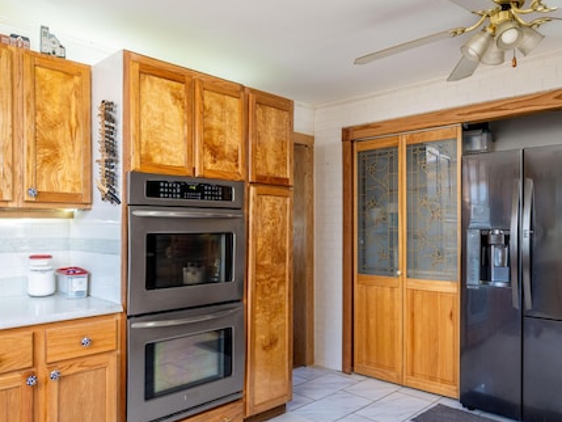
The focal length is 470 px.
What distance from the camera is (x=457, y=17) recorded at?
8.95 ft

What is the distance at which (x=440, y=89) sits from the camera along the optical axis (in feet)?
12.5

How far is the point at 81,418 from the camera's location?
7.19 ft

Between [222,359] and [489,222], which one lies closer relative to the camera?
[222,359]

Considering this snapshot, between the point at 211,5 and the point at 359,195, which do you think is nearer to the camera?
the point at 211,5

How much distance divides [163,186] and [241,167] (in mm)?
623

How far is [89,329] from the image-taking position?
7.34 ft

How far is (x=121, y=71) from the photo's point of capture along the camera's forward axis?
2.43m

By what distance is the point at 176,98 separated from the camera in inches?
104

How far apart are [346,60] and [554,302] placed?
213 centimetres

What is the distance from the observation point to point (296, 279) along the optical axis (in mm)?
4540

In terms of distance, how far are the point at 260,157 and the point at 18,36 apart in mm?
1583

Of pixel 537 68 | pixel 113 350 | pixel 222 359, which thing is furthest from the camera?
pixel 537 68

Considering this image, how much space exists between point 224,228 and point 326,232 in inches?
73.5

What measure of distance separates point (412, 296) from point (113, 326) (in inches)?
100

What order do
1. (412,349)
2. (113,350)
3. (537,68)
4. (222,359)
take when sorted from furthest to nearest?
(412,349), (537,68), (222,359), (113,350)

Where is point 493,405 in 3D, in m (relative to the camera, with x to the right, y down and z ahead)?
(1.50, 1.38, 3.37)

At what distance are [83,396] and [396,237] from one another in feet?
9.18

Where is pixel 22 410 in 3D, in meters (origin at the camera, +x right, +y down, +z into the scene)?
(-1.16, 0.90, 2.00)

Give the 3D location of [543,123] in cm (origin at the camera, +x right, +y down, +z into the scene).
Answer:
(209, -69, 394)

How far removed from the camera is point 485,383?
3.41 metres

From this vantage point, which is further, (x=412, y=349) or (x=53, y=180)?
(x=412, y=349)

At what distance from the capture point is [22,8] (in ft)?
8.27
